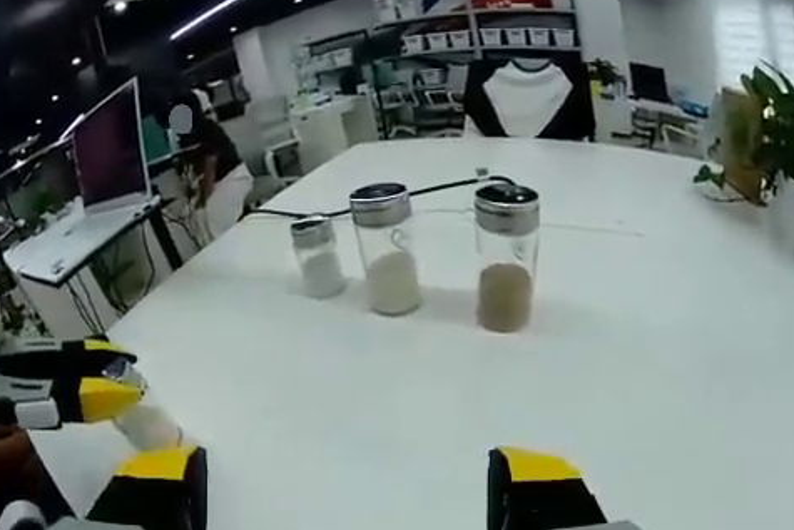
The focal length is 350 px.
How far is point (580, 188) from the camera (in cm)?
52.9
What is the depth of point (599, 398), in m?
0.215
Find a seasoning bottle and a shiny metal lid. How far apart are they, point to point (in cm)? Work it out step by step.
Seasoning bottle: pixel (378, 204), depth ≈ 29.4 cm
Shiny metal lid: pixel (508, 208), depth ≈ 24.2 cm
Gap in the image plane ≈ 9.7 cm
Depth gap = 29.4 − 24.2 = 5.2 cm
Distance = √(gap in the image plane² + depth gap²) = √(9.7² + 5.2²) = 11.0 cm
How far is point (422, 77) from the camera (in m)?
4.187
